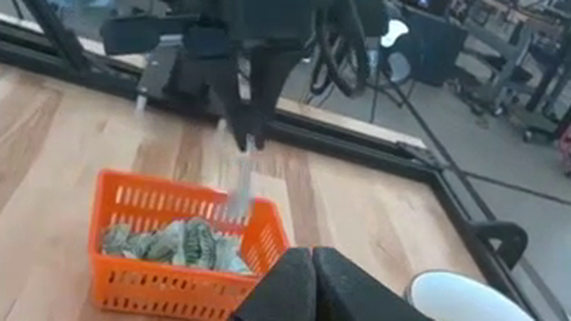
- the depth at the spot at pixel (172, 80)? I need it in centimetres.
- About 72.9 centimeters.
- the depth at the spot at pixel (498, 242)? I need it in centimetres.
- About 68.3 centimeters.
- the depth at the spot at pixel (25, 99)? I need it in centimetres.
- About 62.1 centimeters.
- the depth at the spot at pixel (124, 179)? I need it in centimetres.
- About 45.4 centimeters.
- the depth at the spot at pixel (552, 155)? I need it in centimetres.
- About 435.0 centimeters.
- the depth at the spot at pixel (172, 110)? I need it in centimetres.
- About 73.0 centimeters.
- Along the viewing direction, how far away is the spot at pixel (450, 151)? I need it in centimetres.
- The depth is 365.8 centimeters.
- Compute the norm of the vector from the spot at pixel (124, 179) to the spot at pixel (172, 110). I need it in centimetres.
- Best guess: 28.8 centimeters.
